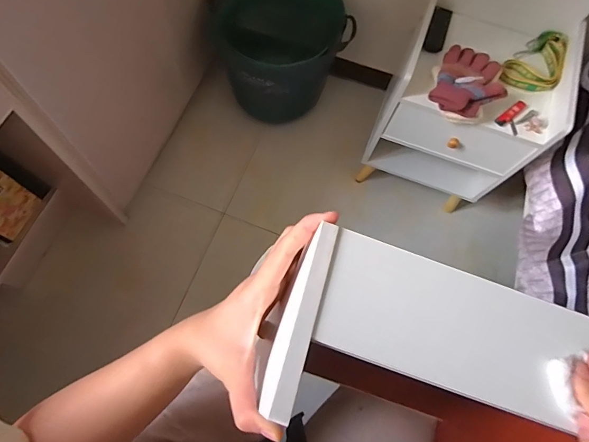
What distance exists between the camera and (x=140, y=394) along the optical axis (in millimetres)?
317

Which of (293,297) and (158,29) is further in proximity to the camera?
(158,29)

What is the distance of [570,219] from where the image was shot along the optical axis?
807 mm

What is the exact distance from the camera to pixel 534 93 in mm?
850

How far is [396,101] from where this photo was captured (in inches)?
32.77

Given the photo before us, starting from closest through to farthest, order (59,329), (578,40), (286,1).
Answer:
1. (578,40)
2. (286,1)
3. (59,329)

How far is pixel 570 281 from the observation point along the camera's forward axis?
73.5cm

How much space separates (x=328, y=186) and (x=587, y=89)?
0.658 meters

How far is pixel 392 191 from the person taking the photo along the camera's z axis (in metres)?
1.170

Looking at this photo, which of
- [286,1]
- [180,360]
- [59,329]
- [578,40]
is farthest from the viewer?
[59,329]

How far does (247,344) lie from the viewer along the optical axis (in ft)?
0.911

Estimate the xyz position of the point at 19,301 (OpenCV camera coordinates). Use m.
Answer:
(-0.769, 0.224, 1.025)

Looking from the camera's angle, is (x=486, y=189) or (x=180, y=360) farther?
(x=486, y=189)

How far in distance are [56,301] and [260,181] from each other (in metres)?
0.698

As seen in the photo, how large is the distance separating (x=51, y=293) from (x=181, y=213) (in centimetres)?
43.2

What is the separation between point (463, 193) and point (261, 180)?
57.5cm

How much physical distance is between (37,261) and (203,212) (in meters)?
0.471

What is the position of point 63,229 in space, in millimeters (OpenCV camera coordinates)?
(-643, 23, 1023)

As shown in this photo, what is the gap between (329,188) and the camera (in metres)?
1.200

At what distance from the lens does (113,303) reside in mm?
1124

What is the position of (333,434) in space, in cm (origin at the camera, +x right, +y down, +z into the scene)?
(5.1, 28.2, 51.7)

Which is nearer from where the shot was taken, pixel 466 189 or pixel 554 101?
pixel 554 101

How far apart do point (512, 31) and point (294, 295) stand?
91.0cm
